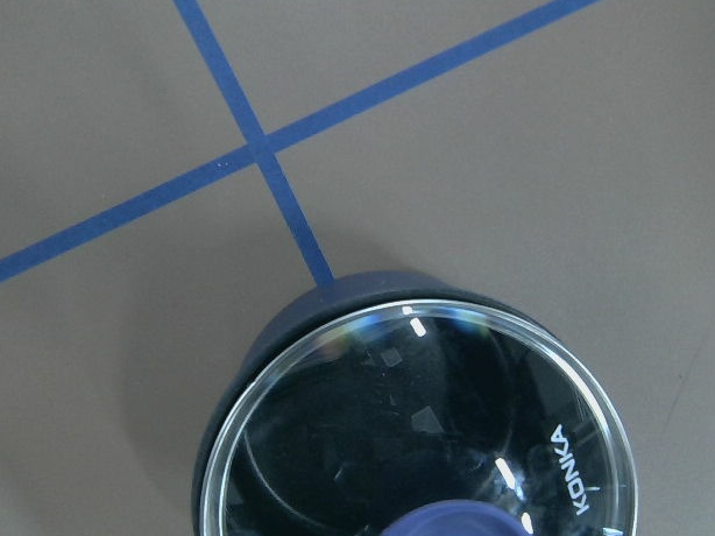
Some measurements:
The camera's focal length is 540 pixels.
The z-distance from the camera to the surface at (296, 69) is 0.27 meters.
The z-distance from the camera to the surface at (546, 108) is 0.29 meters.
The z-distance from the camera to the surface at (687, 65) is 0.29 meters.
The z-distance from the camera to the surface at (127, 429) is 0.29 meters.
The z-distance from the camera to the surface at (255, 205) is 0.28 meters.
